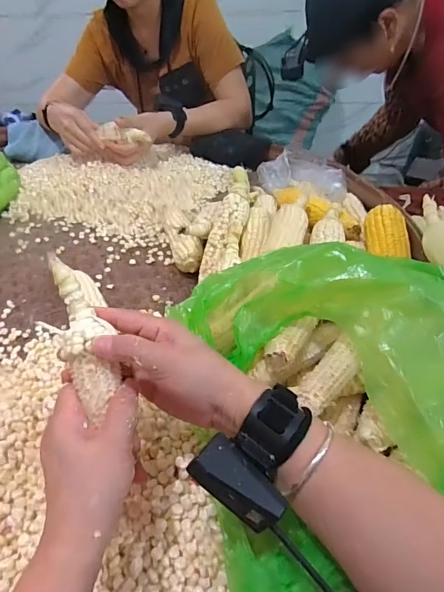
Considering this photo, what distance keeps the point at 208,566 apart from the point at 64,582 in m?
0.138

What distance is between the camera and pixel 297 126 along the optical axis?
1990 millimetres

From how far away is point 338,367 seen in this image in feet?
1.260

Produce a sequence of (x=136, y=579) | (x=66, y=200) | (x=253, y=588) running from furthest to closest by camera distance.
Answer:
(x=66, y=200), (x=136, y=579), (x=253, y=588)

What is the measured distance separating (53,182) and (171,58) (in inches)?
19.17

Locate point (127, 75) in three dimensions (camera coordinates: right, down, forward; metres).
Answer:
(-0.266, -0.624, 1.168)

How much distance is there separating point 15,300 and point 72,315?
1.192 feet

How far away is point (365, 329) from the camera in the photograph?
36.3 cm

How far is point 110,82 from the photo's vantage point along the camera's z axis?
1.200 m

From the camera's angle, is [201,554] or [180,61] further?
[180,61]

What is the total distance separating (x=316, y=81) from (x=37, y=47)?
1427 millimetres

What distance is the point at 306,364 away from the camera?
44.1cm

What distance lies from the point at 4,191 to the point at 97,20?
58.3 centimetres

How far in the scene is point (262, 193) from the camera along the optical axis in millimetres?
796

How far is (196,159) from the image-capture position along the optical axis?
985 millimetres

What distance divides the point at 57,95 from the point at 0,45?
1.470 meters

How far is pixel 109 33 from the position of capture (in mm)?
1120

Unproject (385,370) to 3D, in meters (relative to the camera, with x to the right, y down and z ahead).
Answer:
(0.135, 0.062, 0.341)

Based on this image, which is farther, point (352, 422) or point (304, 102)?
point (304, 102)

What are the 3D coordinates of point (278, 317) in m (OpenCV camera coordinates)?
(0.057, 0.022, 0.420)

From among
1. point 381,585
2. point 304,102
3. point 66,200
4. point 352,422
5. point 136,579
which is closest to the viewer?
point 381,585

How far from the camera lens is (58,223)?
0.809 m

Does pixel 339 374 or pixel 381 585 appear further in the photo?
pixel 339 374
